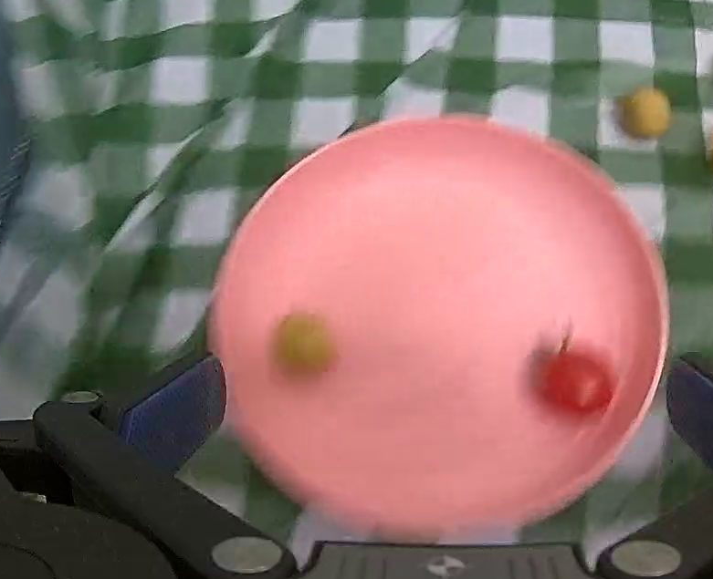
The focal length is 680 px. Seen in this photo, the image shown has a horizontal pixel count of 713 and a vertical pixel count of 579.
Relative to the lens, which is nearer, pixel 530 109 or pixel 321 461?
pixel 321 461

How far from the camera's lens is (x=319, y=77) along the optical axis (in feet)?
1.23

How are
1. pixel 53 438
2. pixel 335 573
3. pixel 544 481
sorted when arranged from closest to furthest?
1. pixel 335 573
2. pixel 53 438
3. pixel 544 481

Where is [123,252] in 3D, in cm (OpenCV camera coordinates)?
(-11.6, -1.6, 32.4)

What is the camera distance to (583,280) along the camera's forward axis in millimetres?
298

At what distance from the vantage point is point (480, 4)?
1.252 ft

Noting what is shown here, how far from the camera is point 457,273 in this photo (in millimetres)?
313

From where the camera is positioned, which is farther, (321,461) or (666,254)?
(666,254)

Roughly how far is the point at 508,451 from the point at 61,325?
0.21 metres

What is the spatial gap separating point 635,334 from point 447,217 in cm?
10.5

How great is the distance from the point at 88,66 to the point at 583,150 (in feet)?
0.92

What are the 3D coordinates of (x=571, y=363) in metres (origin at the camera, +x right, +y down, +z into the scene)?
(0.087, 0.032, 0.268)

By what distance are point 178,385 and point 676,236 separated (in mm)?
269

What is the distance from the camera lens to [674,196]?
31.7cm

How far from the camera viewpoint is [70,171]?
315 mm

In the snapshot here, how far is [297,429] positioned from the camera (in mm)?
287

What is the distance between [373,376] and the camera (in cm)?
29.9

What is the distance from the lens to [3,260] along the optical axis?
32.7 cm

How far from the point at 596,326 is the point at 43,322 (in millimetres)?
255

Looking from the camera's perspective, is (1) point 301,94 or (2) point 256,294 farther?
(1) point 301,94

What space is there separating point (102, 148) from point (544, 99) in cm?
24.8

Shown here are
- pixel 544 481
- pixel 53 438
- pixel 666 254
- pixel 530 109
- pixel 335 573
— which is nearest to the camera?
pixel 335 573

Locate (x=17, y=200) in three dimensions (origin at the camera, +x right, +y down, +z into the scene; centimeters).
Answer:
(-18.9, -4.3, 34.1)
